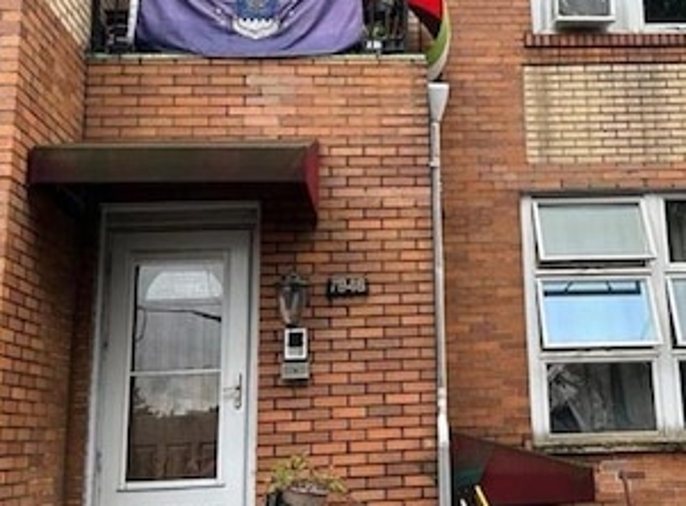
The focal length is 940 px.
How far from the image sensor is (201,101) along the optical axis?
20.8 feet

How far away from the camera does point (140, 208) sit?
657cm

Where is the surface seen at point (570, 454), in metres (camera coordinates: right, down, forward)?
(1.67, 1.48, 6.81)

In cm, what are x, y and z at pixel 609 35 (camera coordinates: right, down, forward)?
(218, -178, 738)

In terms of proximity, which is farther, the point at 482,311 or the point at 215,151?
the point at 482,311

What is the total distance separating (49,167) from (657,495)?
4678 millimetres

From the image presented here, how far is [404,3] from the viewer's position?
21.6 feet

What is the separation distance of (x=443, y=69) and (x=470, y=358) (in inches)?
89.3

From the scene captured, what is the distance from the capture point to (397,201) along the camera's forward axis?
625cm

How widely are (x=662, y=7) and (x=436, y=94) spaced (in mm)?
2648

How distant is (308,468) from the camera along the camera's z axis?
6045mm

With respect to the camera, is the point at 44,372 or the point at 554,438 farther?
the point at 554,438

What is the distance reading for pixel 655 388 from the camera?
6976 mm

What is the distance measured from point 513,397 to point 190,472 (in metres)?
2.33

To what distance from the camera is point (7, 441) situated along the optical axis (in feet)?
17.3

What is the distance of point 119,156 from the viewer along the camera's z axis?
5506 millimetres

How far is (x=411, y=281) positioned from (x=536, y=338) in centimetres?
140

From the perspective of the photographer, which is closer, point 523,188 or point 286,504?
point 286,504

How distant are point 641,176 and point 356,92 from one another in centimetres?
247

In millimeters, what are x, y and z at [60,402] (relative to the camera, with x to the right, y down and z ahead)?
(-1700, 902, 6119)

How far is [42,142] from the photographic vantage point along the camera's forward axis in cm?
563
